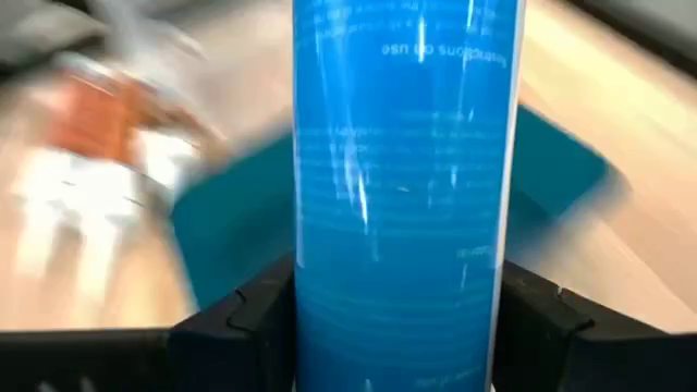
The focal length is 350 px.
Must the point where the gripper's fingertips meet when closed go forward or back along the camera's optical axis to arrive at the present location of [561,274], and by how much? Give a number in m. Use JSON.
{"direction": "forward", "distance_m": 0.138}

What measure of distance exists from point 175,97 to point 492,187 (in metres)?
0.404

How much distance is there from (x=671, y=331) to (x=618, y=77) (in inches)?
9.60

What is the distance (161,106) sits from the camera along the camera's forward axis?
1.260ft

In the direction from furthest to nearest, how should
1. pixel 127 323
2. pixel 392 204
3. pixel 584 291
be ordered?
1. pixel 127 323
2. pixel 584 291
3. pixel 392 204

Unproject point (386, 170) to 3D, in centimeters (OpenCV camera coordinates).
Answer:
(0.6, -0.5, 6.1)

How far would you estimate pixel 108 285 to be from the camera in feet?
1.034

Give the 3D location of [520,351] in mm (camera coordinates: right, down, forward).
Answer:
(35, 32, 73)

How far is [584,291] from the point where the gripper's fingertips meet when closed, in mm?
202

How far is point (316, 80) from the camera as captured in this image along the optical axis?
0.210 feet

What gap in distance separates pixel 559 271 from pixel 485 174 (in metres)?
0.229

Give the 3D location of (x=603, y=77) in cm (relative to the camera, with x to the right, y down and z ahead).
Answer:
(24.9, -11.9, 34.5)

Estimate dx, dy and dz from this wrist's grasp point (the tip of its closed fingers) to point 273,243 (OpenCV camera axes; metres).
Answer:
(-0.073, 0.018, 0.175)

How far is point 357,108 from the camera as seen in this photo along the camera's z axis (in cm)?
6.1

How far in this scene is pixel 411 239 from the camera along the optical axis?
0.204 ft

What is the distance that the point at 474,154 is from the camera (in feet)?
0.206

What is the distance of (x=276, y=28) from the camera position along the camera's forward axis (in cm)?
49.9

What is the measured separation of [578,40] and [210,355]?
0.469m

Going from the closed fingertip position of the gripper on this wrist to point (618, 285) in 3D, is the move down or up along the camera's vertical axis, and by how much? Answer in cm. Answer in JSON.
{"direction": "down", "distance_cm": 4.1}

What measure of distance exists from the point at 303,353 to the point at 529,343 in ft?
0.154

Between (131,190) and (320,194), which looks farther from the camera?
(131,190)

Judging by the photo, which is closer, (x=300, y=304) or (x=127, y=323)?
(x=300, y=304)

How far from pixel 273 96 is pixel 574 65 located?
0.327m

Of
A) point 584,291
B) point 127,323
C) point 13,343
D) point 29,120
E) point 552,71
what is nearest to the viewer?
point 13,343

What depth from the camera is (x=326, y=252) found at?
0.220 feet

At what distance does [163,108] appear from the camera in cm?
38.1

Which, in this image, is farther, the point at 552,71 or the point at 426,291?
the point at 552,71
